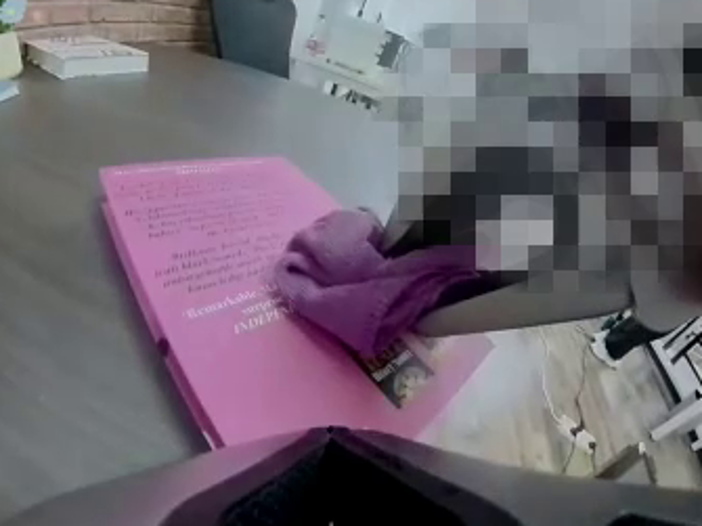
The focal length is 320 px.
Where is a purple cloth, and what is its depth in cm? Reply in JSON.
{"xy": [332, 273], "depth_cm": 14.1}
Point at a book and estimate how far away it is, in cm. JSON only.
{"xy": [202, 233], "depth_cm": 17.2}
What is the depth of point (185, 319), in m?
0.129
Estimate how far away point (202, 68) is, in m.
0.620
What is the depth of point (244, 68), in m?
0.738
